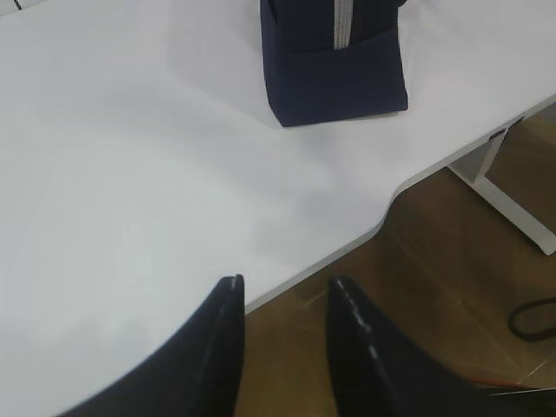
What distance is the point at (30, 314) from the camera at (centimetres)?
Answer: approximately 34.7 centimetres
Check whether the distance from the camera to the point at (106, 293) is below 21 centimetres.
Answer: no
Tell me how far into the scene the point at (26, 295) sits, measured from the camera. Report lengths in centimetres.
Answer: approximately 35.7 centimetres
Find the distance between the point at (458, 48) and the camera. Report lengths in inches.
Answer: approximately 20.1 inches
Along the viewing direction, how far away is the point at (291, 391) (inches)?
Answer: approximately 38.6 inches
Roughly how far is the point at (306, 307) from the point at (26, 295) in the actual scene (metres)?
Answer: approximately 0.817 metres
